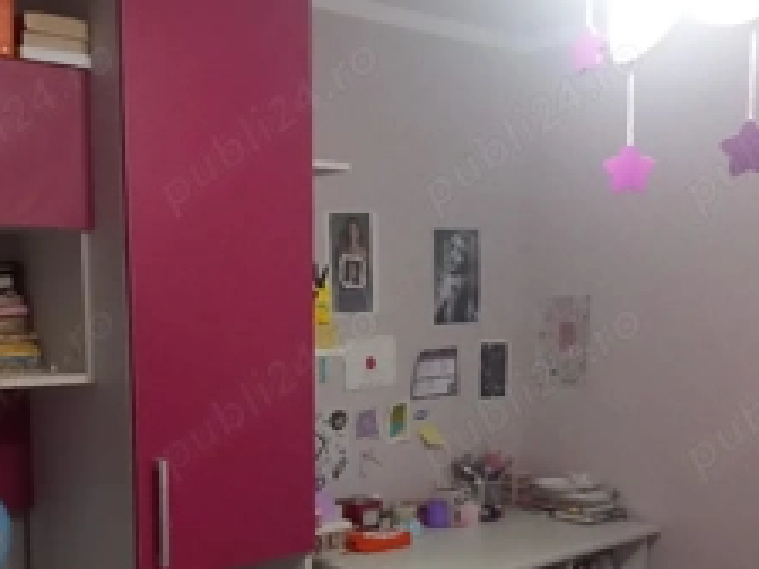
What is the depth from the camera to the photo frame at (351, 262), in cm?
296.6
